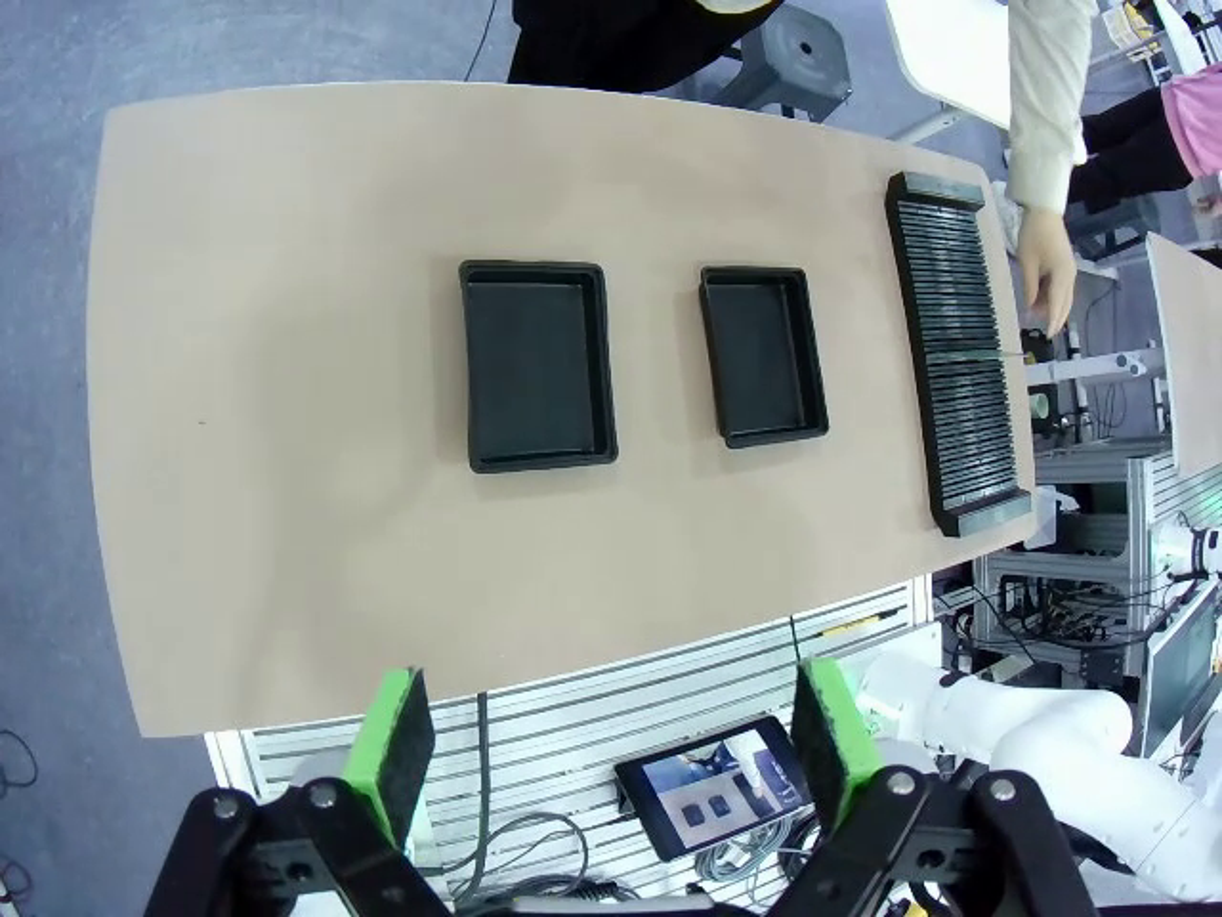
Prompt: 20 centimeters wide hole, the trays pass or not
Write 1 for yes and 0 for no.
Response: 1

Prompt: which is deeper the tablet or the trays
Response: tablet

